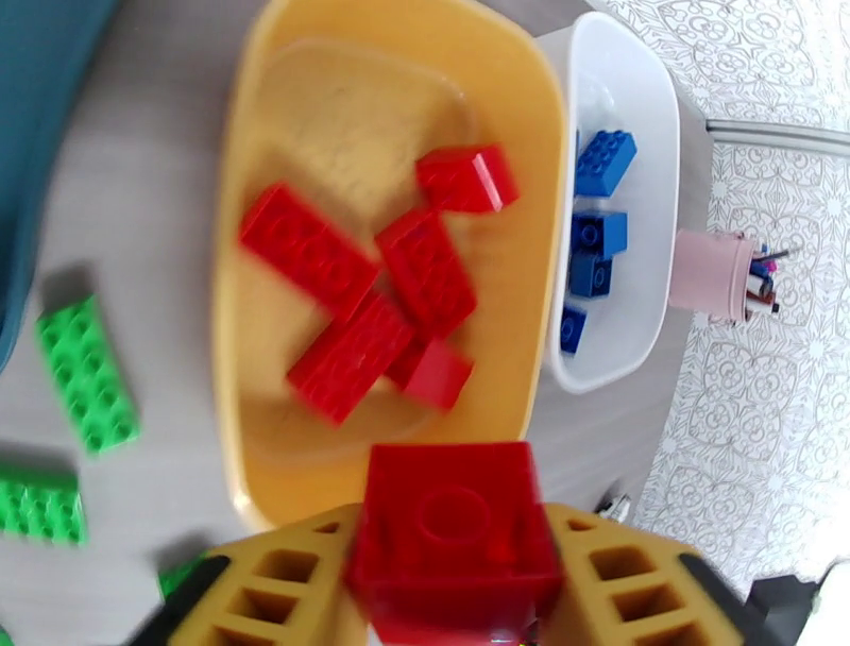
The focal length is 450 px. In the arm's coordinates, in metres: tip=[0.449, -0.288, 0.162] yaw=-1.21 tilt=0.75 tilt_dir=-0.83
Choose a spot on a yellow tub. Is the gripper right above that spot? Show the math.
Yellow tub: at (351, 117)
Where the gripper would land: (244, 365)
Offset right in the picture ≈ 0.058 m
Offset up in the picture ≈ 0.117 m
Picture right, in the arm's axes = (cos(yaw), sin(yaw)) = (cos(-1.21), sin(-1.21)) = (0.353, -0.936)
Picture up, in the arm's axes = (-sin(yaw), cos(yaw)) = (0.936, 0.353)
Move = offset right * picture right + offset up * picture up = 0.058 * (0.353, -0.936) + 0.117 * (0.936, 0.353) = (0.130, -0.013) m
New position = tip + move = (0.449, -0.288) + (0.130, -0.013) = (0.579, -0.301) m
Length of the move = sqrt(0.130^2 + (-0.013)^2) = 0.131 m
Lined up (within 0.02 m)? 0.131 >= 0.02, so no
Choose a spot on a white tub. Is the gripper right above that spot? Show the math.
White tub: at (649, 128)
Where the gripper would land: (244, 365)
Offset right in the picture ≈ 0.309 m
Offset up in the picture ≈ 0.150 m
Picture right, in the arm's axes = (cos(yaw), sin(yaw)) = (cos(-1.21), sin(-1.21)) = (0.353, -0.936)
Picture up, in the arm's axes = (-sin(yaw), cos(yaw)) = (0.936, 0.353)
Move = offset right * picture right + offset up * picture up = 0.309 * (0.353, -0.936) + 0.150 * (0.936, 0.353) = (0.249, -0.236) m
New position = tip + move = (0.449, -0.288) + (0.249, -0.236) = (0.698, -0.524) m
Length of the move = sqrt(0.249^2 + (-0.236)^2) = 0.343 m
Lined up (within 0.02 m)? 0.343 >= 0.02, so no
